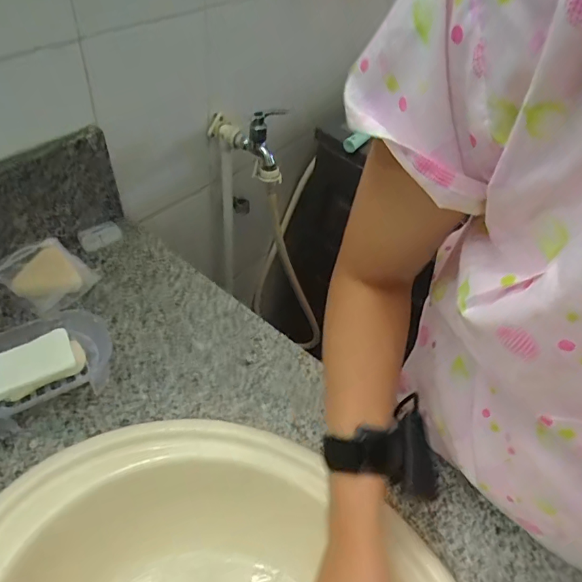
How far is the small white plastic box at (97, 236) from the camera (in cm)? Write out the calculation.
Edge pixels: (80, 244), (120, 228)
Real size ≈ 6.4 cm
Size in pixels = sqrt((120 - 80)^2 + (244 - 228)^2) = 43 px
Focal length ≈ 470 px
Depth = focal length * real size / size in pixels = 470 * 6.4 / 43 = 70.0 cm
